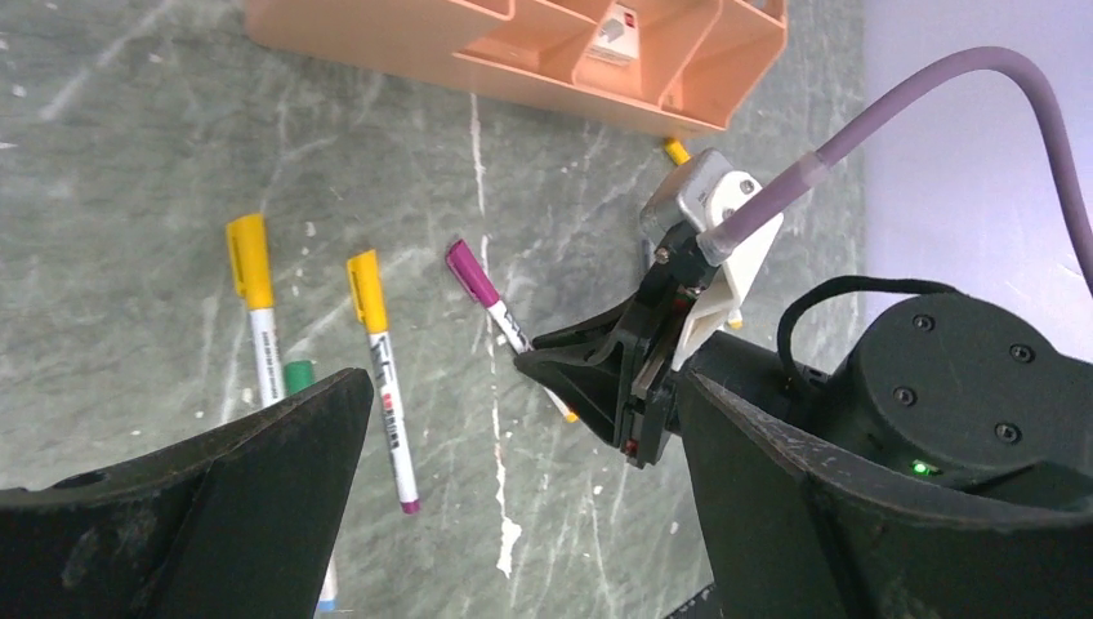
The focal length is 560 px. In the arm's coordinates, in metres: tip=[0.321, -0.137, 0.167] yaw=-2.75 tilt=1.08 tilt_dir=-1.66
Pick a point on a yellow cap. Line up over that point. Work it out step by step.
Yellow cap: at (248, 252)
Going straight down, the gripper lands at: (317, 349)
Error right in the picture ≈ -0.035 m
Error up in the picture ≈ 0.044 m
Picture right, in the arm's axes = (cos(yaw), sin(yaw)) = (cos(-2.75), sin(-2.75)) = (-0.924, -0.382)
Picture up, in the arm's axes = (-sin(yaw), cos(yaw)) = (0.382, -0.924)
Move = error right * picture right + error up * picture up = -0.035 * (-0.924, -0.382) + 0.044 * (0.382, -0.924) = (0.049, -0.027) m
Target = tip + move = (0.321, -0.137) + (0.049, -0.027) = (0.370, -0.164) m
Distance to move = sqrt(0.049^2 + (-0.027)^2) = 0.056 m
Already lined up (within 0.02 m)? 0.056 >= 0.02, so no
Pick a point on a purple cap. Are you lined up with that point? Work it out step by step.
Purple cap: at (460, 261)
Going straight down, the gripper lands at: (317, 349)
Error right in the picture ≈ 0.075 m
Error up in the picture ≈ 0.048 m
Picture right, in the arm's axes = (cos(yaw), sin(yaw)) = (cos(-2.75), sin(-2.75)) = (-0.924, -0.382)
Picture up, in the arm's axes = (-sin(yaw), cos(yaw)) = (0.382, -0.924)
Move = error right * picture right + error up * picture up = 0.075 * (-0.924, -0.382) + 0.048 * (0.382, -0.924) = (-0.051, -0.073) m
Target = tip + move = (0.321, -0.137) + (-0.051, -0.073) = (0.270, -0.210) m
Distance to move = sqrt((-0.051)^2 + (-0.073)^2) = 0.089 m
Lined up (within 0.02 m)? 0.089 >= 0.02, so no
